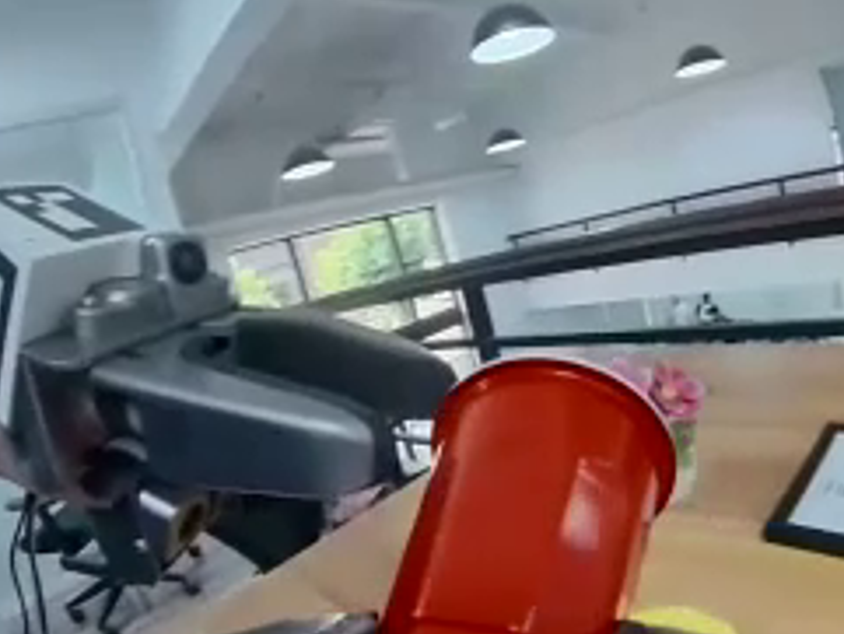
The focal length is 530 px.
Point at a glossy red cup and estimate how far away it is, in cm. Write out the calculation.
Location: (527, 558)
Edge pixels: (403, 550), (621, 614)
Size in the image = √((621 - 403)² + (614 - 550)²) = 227 px
Actual size ≈ 4.5 cm
Depth = focal length · actual size / size in the image = 530 · 4.5 / 227 = 10.5 cm
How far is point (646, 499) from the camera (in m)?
0.112
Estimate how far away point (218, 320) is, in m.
0.206
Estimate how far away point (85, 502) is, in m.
0.165
